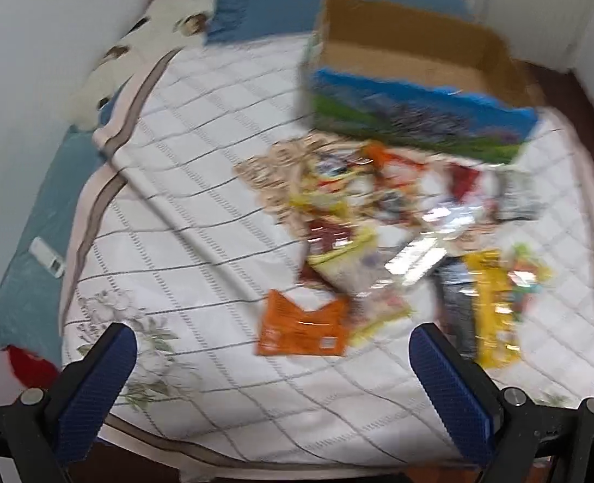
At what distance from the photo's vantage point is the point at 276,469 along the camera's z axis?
0.28 m

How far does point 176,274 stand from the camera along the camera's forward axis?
0.34m

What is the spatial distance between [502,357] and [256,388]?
28.0 centimetres

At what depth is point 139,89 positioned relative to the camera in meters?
0.40

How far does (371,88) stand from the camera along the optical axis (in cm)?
32.2

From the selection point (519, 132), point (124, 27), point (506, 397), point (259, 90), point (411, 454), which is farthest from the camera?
point (124, 27)

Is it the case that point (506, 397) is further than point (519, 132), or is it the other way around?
point (519, 132)

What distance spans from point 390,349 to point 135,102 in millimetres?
447

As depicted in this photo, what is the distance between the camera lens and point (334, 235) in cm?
36.7

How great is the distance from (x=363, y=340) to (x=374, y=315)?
0.03m

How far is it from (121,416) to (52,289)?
19.72 inches

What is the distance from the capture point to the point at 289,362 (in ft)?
1.08

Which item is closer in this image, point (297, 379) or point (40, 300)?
point (297, 379)

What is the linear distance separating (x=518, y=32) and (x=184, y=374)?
2305 millimetres

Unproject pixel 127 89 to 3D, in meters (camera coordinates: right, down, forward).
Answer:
(-0.240, -0.216, 0.401)

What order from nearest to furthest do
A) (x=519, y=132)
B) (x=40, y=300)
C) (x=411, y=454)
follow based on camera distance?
1. (x=411, y=454)
2. (x=519, y=132)
3. (x=40, y=300)

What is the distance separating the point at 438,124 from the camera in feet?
1.15

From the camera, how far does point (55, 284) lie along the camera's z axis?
2.040 ft

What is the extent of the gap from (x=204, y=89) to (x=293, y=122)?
0.447 feet

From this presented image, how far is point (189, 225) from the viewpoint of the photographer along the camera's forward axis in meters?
0.36

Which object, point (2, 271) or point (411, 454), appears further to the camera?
point (2, 271)

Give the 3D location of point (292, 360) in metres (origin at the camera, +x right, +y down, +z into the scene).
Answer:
(-0.003, 0.122, 0.331)

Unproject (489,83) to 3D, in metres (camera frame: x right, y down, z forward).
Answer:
(0.343, -0.265, 0.467)
